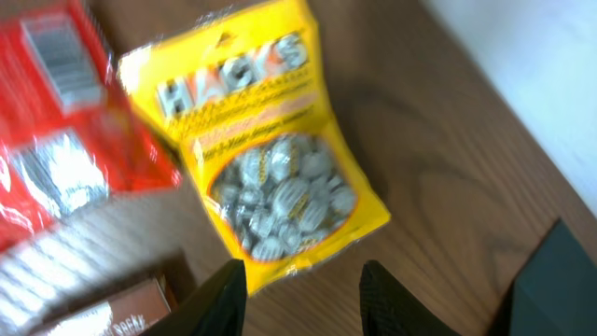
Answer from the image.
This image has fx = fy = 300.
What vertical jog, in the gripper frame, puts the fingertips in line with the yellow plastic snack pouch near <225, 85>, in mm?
Move the gripper 39 millimeters up.
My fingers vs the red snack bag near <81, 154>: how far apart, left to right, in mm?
Estimate: 109 millimeters to the left.
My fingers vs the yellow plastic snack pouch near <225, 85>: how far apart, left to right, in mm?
Estimate: 42 millimeters to the left.
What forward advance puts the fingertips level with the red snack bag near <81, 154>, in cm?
6.7 centimeters or so.
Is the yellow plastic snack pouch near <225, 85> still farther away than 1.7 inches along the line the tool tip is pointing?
Yes
